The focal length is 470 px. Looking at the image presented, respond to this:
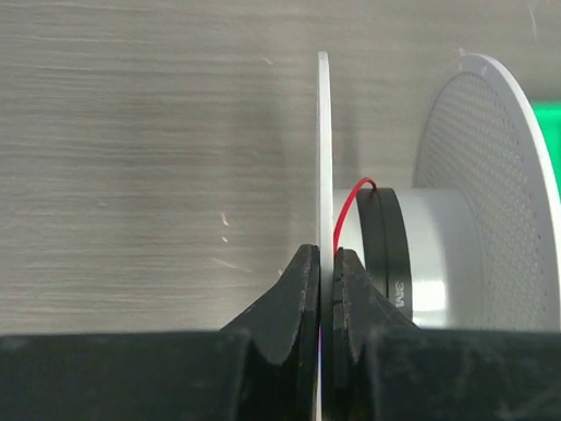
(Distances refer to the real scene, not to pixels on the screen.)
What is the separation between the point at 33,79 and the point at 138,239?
0.158m

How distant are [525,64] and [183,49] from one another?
1.062 feet

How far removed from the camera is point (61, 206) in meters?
0.408

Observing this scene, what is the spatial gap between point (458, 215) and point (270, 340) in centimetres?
12.8

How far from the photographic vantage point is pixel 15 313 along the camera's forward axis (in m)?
0.404

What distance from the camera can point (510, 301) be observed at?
0.473ft

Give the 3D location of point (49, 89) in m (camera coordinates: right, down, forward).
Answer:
(-0.190, -0.100, 0.409)

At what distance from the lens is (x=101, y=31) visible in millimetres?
412

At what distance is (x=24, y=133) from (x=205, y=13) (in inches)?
7.11

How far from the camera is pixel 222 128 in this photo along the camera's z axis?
0.416 metres

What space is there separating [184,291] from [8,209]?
0.156 m

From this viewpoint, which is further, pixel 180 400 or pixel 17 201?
pixel 17 201

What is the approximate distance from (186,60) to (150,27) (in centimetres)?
4.1

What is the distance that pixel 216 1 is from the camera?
1.372 ft

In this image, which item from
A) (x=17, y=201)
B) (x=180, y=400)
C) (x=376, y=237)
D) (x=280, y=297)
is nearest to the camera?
(x=180, y=400)

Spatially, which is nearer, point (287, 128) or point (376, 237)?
point (376, 237)

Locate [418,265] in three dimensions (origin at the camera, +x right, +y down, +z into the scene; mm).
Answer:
(53, 21, 176)

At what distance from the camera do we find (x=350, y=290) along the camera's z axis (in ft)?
0.330

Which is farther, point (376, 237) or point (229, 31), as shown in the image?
point (229, 31)

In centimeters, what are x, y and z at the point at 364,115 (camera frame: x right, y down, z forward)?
(7.7, -8.7, 42.4)

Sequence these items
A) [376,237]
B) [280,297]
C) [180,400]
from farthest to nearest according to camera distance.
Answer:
1. [376,237]
2. [280,297]
3. [180,400]

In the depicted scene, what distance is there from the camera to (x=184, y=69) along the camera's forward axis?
0.415m

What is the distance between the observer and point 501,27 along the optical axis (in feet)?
1.420
